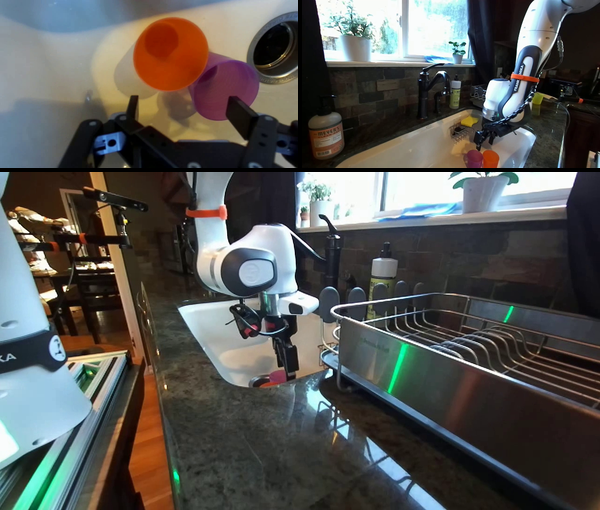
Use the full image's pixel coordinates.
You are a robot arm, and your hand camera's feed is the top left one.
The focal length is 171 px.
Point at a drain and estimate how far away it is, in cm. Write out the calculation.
Location: (274, 47)
Endpoints: (272, 19), (272, 84)
Span in pixels = 84 − 19 = 65 px
True span ≈ 9.4 cm
Distance = focal length × true span ÷ span in pixels = 171 × 9.4 ÷ 65 = 24.7 cm
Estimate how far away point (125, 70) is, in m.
0.255
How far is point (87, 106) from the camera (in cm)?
27.5
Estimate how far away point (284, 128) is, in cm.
11.5
